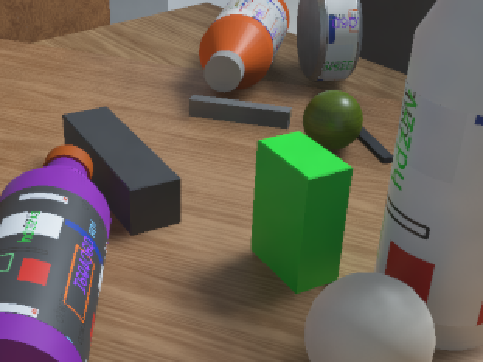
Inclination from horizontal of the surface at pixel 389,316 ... 33°
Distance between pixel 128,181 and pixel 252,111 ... 17 centimeters
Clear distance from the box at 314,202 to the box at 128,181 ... 5 centimeters
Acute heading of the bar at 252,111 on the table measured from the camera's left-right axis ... 14°
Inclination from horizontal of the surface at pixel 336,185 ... 90°
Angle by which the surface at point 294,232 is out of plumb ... 0°
